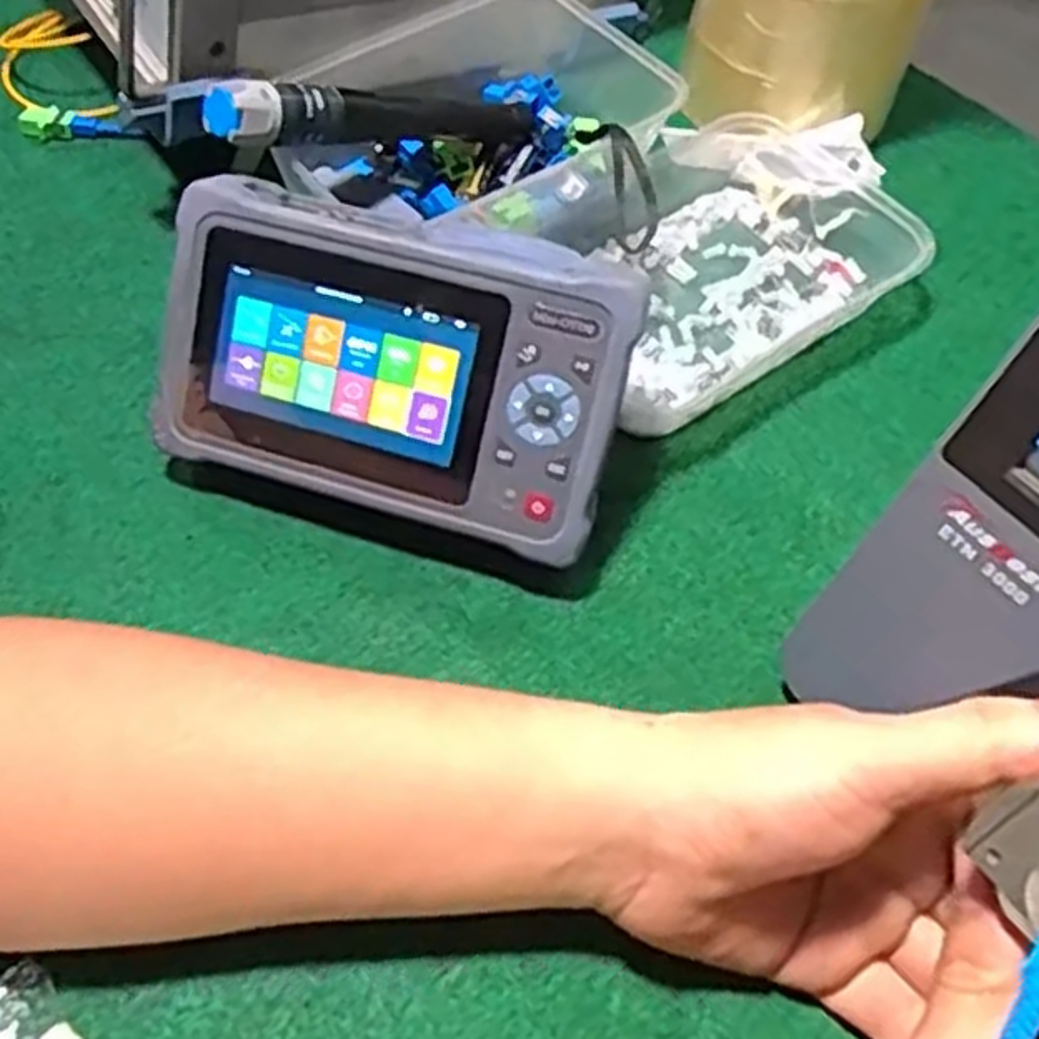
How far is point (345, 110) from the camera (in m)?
0.472
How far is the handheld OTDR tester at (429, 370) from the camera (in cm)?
40.8
